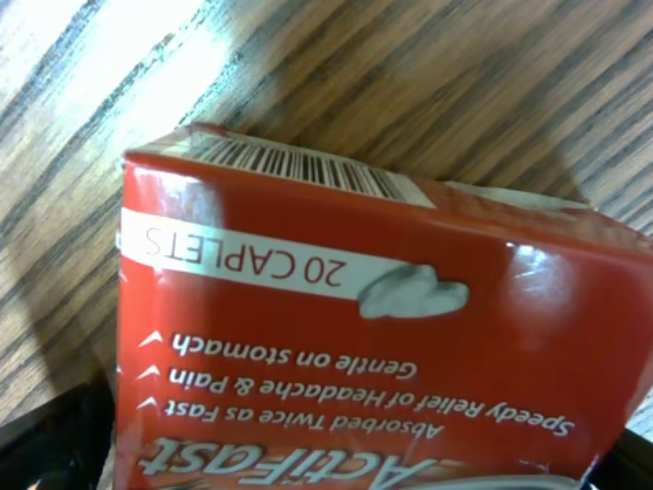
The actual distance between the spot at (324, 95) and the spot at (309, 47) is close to seven millimetres.
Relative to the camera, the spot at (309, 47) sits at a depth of sixty-seven millimetres.
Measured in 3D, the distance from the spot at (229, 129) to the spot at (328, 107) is sixteen millimetres.
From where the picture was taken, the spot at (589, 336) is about fifty-nine millimetres away.
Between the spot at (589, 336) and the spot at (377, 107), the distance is forty-four millimetres.
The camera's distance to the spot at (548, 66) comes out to seventy millimetres.
